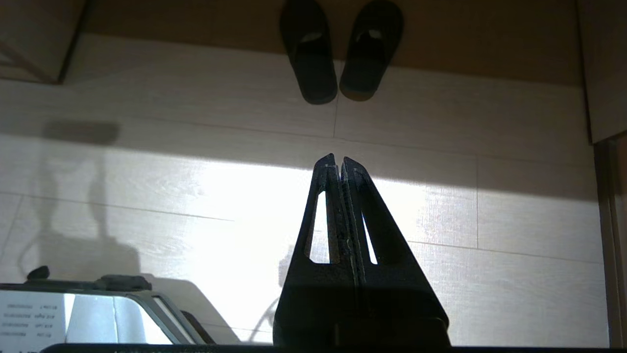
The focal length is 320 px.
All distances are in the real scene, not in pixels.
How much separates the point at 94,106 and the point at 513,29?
973 mm

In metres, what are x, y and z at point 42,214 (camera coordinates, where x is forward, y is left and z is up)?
(0.622, 0.542, -0.075)

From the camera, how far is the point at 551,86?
2.334 ft

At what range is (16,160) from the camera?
648 mm

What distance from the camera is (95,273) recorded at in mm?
596

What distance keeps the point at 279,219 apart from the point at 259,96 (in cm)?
27.3

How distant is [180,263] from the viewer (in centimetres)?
60.4

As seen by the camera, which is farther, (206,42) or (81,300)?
(206,42)

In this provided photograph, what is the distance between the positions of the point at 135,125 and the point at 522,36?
906 millimetres

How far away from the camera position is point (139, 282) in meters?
0.544

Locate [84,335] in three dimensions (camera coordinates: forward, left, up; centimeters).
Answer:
(35.3, 26.0, -18.0)

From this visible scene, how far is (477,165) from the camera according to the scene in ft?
2.174

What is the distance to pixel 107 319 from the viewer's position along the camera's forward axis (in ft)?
1.173

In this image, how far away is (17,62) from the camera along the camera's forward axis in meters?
0.609

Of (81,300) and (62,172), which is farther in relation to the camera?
(62,172)

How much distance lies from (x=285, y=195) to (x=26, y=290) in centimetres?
40.2

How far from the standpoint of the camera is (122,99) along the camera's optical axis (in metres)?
0.683

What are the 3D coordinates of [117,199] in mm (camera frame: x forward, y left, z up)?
(632, 396, -46)

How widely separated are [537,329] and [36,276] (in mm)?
832

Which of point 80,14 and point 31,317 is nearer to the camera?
point 31,317

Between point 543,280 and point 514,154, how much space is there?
259mm
